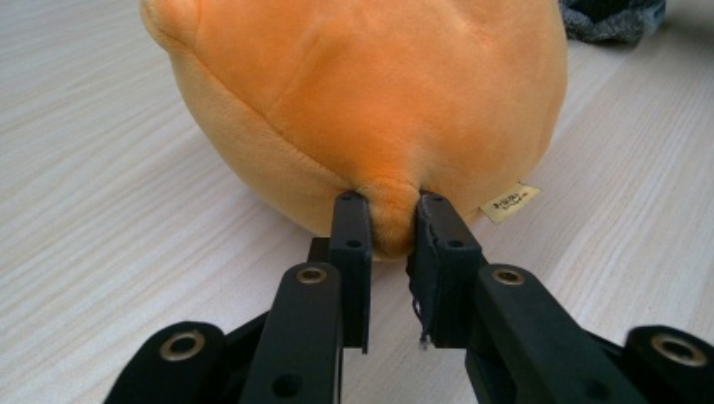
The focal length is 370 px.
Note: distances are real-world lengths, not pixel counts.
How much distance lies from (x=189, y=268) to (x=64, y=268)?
0.053 metres

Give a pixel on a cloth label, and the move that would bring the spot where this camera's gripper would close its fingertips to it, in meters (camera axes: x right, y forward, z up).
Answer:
(509, 202), offset (0.061, 0.056, 0.007)

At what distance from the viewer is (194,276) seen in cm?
15.0

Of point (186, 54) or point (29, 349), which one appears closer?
point (186, 54)

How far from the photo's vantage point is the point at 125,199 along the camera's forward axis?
17.5 centimetres

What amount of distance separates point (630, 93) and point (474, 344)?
0.230 metres

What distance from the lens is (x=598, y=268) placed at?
0.501ft

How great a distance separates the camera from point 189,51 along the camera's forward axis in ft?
0.326

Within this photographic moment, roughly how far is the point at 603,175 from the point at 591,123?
0.133 ft

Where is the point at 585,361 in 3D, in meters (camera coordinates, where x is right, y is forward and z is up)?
(0.031, 0.049, -0.022)

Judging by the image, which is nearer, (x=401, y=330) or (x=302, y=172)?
(x=302, y=172)

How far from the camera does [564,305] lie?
0.143m

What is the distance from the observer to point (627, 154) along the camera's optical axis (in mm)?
193

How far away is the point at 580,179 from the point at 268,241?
0.509ft

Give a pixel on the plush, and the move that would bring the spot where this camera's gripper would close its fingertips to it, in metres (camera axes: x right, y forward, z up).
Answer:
(362,101), offset (-0.008, -0.005, 0.037)

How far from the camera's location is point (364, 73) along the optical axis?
11.0 cm

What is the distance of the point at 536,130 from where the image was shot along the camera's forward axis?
0.136 m

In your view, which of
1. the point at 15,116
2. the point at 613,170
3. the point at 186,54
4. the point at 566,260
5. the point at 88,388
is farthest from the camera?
the point at 15,116

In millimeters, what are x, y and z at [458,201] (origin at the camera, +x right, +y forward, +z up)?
(31, 112, 0)
